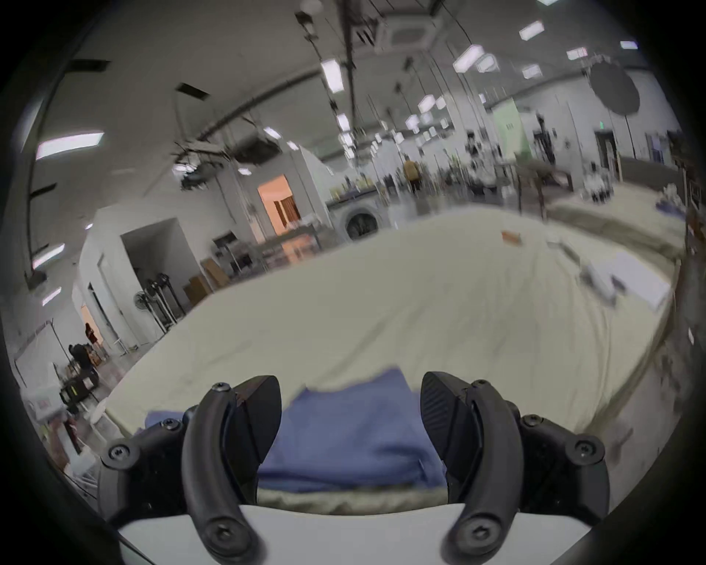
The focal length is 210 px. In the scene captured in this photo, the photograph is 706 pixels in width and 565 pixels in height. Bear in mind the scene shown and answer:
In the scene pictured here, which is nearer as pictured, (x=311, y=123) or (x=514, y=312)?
(x=514, y=312)

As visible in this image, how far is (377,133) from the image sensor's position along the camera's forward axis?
7095 mm

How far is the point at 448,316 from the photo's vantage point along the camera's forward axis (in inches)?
15.27

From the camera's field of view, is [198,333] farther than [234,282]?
No

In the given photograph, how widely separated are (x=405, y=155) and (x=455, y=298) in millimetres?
8741

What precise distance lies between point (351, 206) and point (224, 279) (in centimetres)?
491.2

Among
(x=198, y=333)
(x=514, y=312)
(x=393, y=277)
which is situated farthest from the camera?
(x=198, y=333)

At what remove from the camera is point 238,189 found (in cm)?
590.2

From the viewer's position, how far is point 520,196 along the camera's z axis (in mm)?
1653

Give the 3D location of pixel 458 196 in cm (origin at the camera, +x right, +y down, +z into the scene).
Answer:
(276.2, -226.8, 476.7)

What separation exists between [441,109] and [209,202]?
30.803ft

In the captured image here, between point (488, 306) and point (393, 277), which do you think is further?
point (393, 277)

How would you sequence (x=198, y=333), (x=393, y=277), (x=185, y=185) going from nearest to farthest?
1. (x=393, y=277)
2. (x=198, y=333)
3. (x=185, y=185)

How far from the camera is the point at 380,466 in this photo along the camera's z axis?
18.2cm

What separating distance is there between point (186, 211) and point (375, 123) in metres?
7.639

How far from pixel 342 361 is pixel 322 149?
351.33 inches

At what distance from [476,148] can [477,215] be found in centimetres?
431.1

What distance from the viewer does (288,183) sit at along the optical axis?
646.9 centimetres

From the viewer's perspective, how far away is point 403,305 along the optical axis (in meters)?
0.480

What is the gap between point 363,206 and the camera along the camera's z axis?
214.7 centimetres

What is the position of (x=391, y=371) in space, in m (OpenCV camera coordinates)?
(0.061, 0.144, 0.315)

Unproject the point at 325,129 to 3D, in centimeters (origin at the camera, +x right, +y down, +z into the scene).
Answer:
(-111.5, -621.6, 698.2)

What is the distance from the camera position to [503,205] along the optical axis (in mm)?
2928
